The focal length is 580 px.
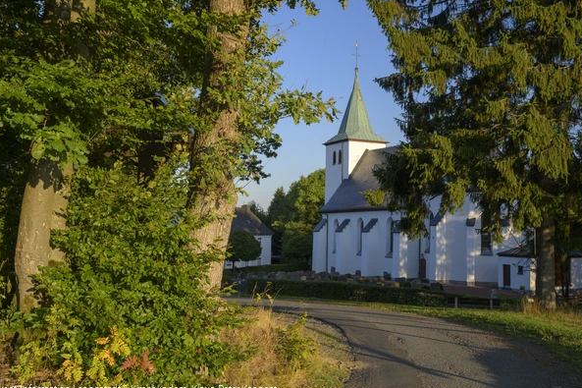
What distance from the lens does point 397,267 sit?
45.4m

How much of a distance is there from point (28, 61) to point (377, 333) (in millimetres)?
9748

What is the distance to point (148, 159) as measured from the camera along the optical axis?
12.2m

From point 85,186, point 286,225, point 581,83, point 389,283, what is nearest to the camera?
point 85,186

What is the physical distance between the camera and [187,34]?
817cm

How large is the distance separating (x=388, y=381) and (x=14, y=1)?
8.16 metres

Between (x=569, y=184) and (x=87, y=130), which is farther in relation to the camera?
(x=569, y=184)

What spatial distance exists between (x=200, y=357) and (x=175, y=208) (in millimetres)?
1733

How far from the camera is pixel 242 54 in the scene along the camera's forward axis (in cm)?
766

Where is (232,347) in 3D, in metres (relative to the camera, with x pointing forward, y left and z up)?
(7.97, 0.81, -2.10)

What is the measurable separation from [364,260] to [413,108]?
32013 millimetres

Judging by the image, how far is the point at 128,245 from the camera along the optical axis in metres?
6.68

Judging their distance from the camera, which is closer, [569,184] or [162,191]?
[162,191]

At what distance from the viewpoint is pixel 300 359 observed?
8467 mm

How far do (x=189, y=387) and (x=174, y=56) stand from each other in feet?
20.0

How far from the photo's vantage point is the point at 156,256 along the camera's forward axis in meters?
6.70

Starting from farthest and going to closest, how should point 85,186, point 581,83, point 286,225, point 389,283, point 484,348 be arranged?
point 286,225 > point 389,283 > point 581,83 > point 484,348 > point 85,186

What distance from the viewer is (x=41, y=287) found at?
22.6ft

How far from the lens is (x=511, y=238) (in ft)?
121

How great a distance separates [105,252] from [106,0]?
9.56 feet

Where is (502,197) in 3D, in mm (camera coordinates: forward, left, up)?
(16193, -5869, -109)

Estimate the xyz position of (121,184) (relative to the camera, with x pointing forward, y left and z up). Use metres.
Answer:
(7.35, 2.14, 0.12)

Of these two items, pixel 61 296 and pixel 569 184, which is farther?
pixel 569 184
